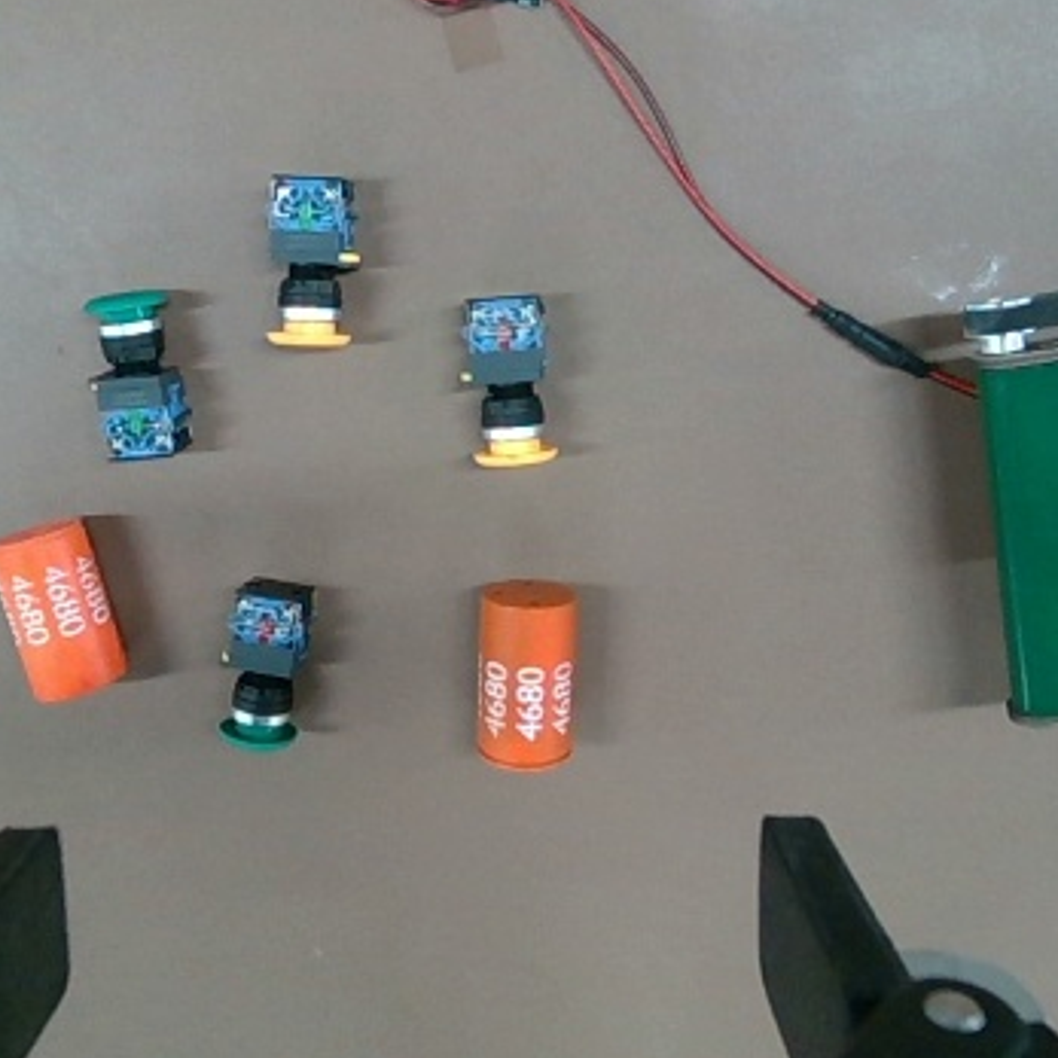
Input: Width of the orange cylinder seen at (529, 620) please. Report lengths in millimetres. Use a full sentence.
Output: The breadth of the orange cylinder seen at (529, 620) is about 42 mm.
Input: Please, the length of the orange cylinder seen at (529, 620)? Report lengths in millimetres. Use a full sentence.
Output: From one end to the other, the orange cylinder seen at (529, 620) is roughly 86 mm.
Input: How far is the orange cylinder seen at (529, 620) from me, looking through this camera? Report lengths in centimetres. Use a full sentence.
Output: Measured from the camera, the orange cylinder seen at (529, 620) is 54 cm away.
